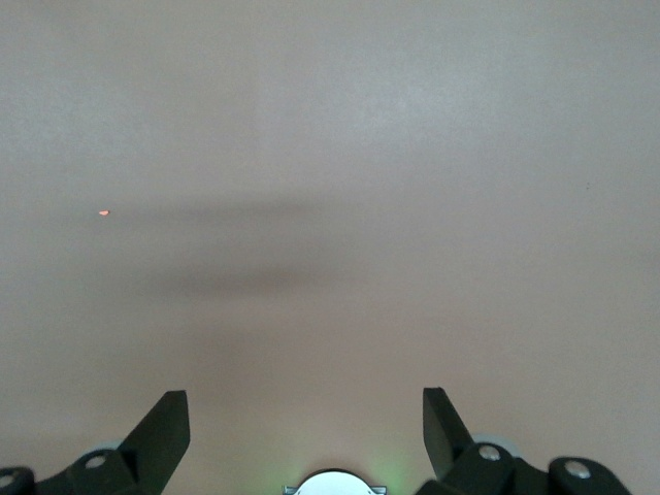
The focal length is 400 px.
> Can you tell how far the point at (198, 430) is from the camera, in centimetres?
70 centimetres from the camera.
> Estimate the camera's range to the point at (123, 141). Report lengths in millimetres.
Depth: 569 millimetres.
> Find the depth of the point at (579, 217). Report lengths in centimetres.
It's 58 centimetres away.
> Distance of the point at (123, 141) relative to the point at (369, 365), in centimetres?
It comes to 51 centimetres.
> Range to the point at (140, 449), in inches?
It's roughly 4 inches from the lens.
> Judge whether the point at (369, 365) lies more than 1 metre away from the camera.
No
